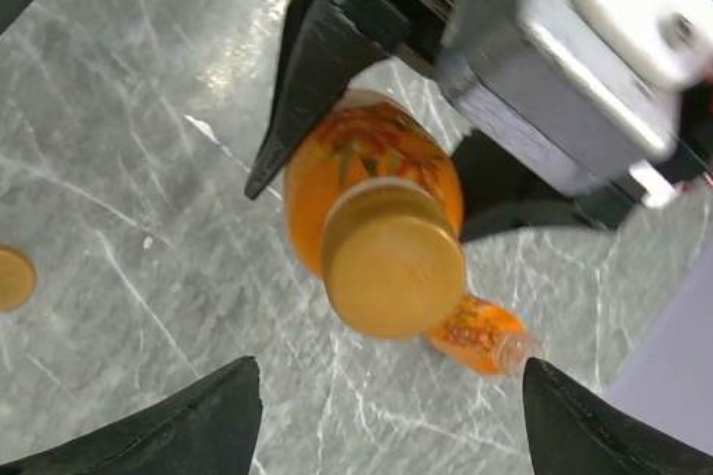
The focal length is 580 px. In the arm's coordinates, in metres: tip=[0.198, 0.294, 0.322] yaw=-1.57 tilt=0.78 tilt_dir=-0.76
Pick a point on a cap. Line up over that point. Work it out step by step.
Cap: pixel (391, 251)
Spot straight below the gripper: (149, 200)
Gap right in the image ~ 0.008 m
Gap up in the image ~ 0.028 m (as if seen from straight overhead; perspective puts the point's pixel below the landing spot)
Image right, in the arm's axes = (cos(yaw), sin(yaw)) = (cos(-1.57), sin(-1.57)) = (0.001, -1.000)
Image up, in the arm's axes = (-sin(yaw), cos(yaw)) = (1.000, 0.001)
Move = gap right * image right + gap up * image up = 0.008 * (0.001, -1.000) + 0.028 * (1.000, 0.001) = (0.028, -0.008) m
New position = tip + move = (0.198, 0.294) + (0.028, -0.008) = (0.226, 0.286) m
Length of the move = sqrt(0.028**2 + (-0.008)**2) = 0.029 m
Lined up to begin with (within 0.02 m)? 0.029 >= 0.02, so no
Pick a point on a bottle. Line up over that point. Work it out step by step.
Bottle: pixel (374, 207)
Spot straight below the gripper: (149, 200)
Gap right in the image ~ 0.009 m
Gap up in the image ~ 0.038 m
Image right, in the arm's axes = (cos(yaw), sin(yaw)) = (cos(-1.57), sin(-1.57)) = (0.001, -1.000)
Image up, in the arm's axes = (-sin(yaw), cos(yaw)) = (1.000, 0.001)
Move = gap right * image right + gap up * image up = 0.009 * (0.001, -1.000) + 0.038 * (1.000, 0.001) = (0.038, -0.009) m
New position = tip + move = (0.198, 0.294) + (0.038, -0.009) = (0.236, 0.285) m
Length of the move = sqrt(0.038**2 + (-0.009)**2) = 0.039 m
Lined up to begin with (within 0.02 m)? 0.039 >= 0.02, so no
